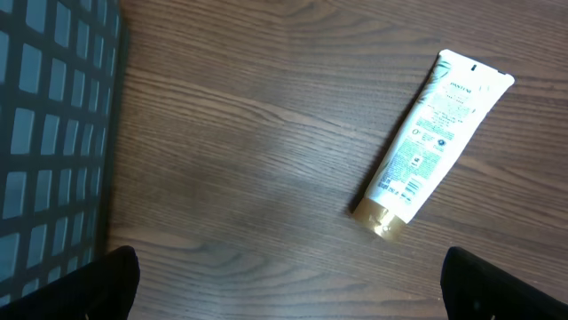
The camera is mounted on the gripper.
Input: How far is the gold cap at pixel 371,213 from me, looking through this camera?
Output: 10.8 inches
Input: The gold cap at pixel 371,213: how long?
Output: 1.8 inches
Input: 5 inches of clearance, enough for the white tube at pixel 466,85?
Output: yes
